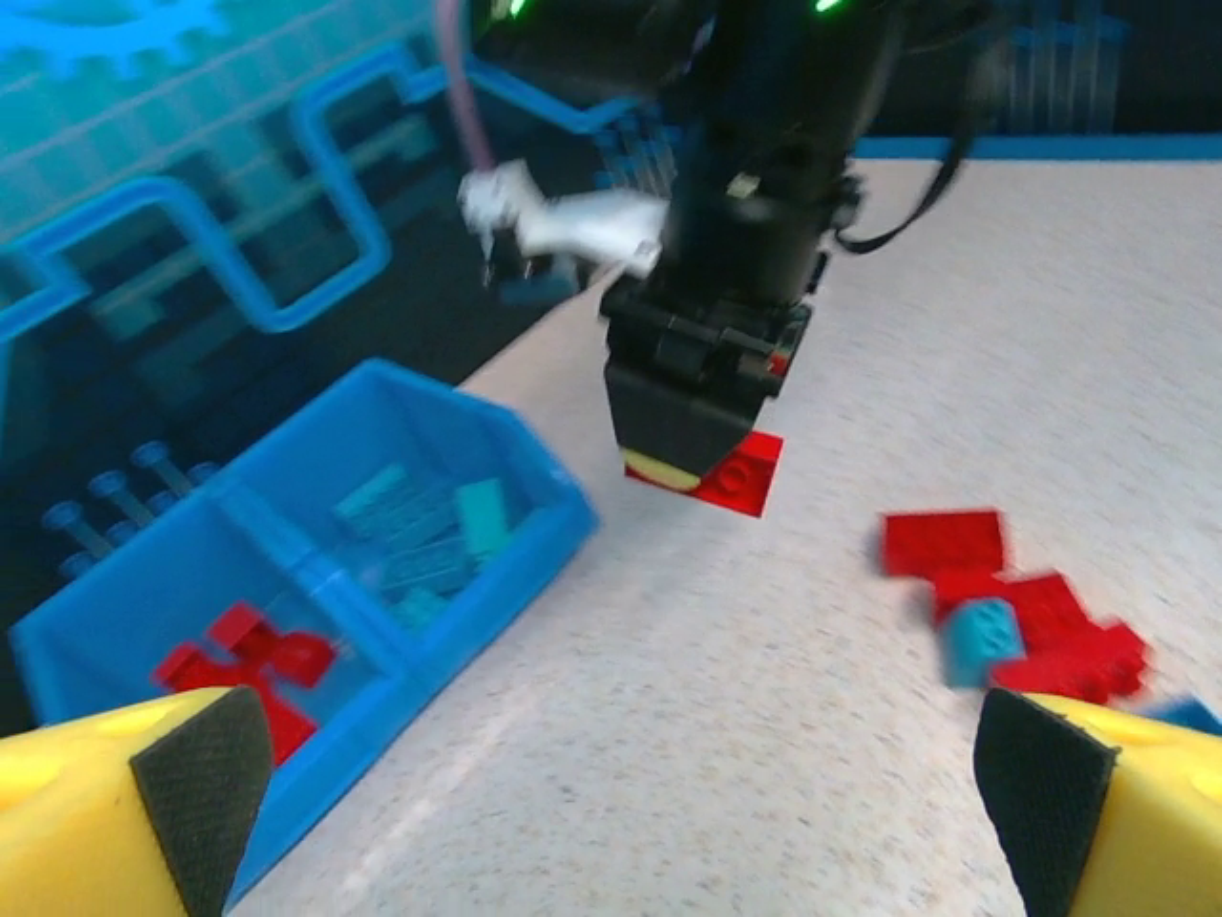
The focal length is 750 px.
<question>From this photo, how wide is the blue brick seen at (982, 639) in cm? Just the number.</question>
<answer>3.7</answer>
